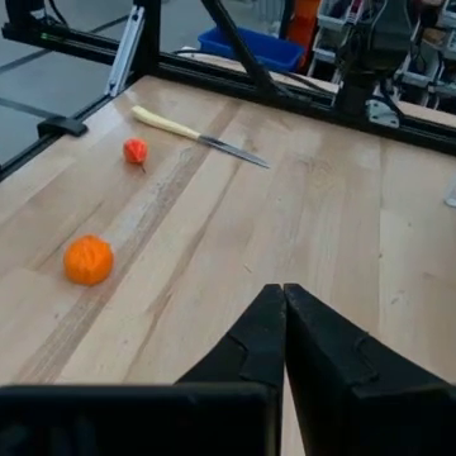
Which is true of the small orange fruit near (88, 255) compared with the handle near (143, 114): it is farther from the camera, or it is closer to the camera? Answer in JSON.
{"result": "closer"}
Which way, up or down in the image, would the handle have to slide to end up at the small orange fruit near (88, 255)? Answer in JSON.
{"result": "down"}
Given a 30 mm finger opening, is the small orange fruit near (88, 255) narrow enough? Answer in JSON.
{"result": false}
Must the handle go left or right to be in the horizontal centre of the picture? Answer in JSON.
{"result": "right"}
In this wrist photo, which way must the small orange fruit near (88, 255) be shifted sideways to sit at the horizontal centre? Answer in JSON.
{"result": "right"}
